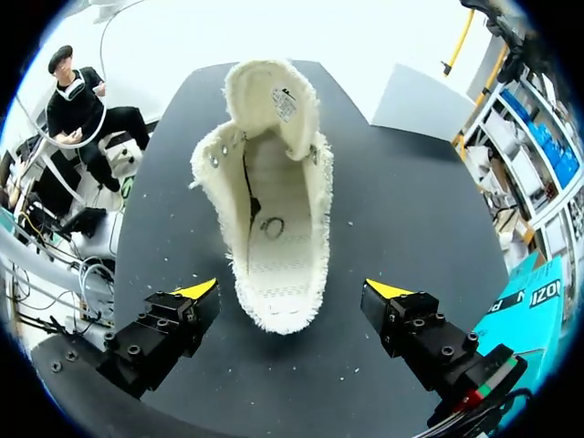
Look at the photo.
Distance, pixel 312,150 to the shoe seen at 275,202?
Pixel 312,150 and the shoe seen at 275,202 are 8.7 cm apart.
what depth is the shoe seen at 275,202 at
The shoe seen at 275,202 has a depth from the camera of 20.5 cm.
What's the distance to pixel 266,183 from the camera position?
Looking through the camera, pixel 266,183 is about 21.7 cm away.
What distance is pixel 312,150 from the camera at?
The photo places pixel 312,150 at a depth of 13.2 cm.
